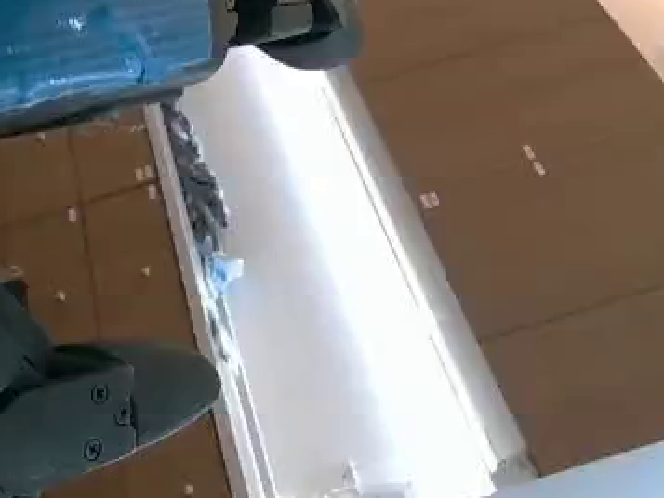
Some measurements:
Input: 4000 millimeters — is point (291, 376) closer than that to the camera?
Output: yep
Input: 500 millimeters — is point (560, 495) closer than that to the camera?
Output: nope
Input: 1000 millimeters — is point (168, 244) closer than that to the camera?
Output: nope
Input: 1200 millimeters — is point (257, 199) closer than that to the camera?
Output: nope
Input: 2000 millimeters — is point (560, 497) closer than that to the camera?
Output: yep
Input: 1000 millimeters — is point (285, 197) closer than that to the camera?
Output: nope
